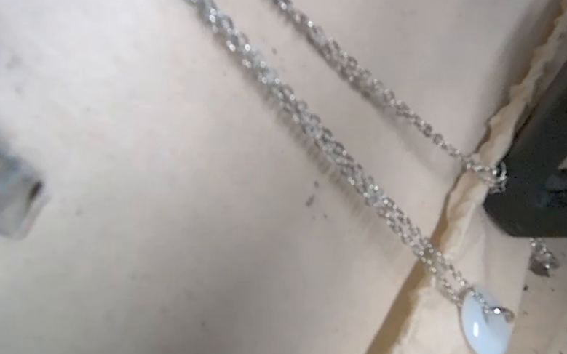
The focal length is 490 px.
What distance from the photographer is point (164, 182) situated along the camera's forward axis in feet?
0.246

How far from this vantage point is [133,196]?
0.073m

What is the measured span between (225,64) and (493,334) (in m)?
0.091

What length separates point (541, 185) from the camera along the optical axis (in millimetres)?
106

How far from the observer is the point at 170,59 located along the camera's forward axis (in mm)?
75

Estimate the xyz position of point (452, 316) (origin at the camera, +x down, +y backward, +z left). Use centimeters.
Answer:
(3.1, -11.0, -4.0)

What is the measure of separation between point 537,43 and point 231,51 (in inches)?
3.47

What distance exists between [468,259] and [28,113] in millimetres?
92

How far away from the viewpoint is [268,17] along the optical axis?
0.083 m

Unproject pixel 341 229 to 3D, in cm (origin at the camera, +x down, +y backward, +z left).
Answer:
(1.0, -9.4, -1.2)

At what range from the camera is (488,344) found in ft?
0.380

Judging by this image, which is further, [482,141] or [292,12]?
[482,141]

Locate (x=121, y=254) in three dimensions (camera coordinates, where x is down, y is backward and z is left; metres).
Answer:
(0.011, -0.072, 0.022)

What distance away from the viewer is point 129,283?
0.073 meters

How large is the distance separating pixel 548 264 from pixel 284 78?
9.6 cm

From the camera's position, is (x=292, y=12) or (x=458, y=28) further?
(x=458, y=28)

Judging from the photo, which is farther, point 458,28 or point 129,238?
point 458,28

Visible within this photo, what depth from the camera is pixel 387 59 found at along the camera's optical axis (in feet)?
0.320

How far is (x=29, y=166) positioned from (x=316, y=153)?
0.147 feet

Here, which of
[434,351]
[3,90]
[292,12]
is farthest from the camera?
[434,351]

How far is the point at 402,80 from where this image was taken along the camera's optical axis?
0.328 feet

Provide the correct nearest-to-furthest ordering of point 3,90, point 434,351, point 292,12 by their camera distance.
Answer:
point 3,90 → point 292,12 → point 434,351

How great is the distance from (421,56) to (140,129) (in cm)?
6.0
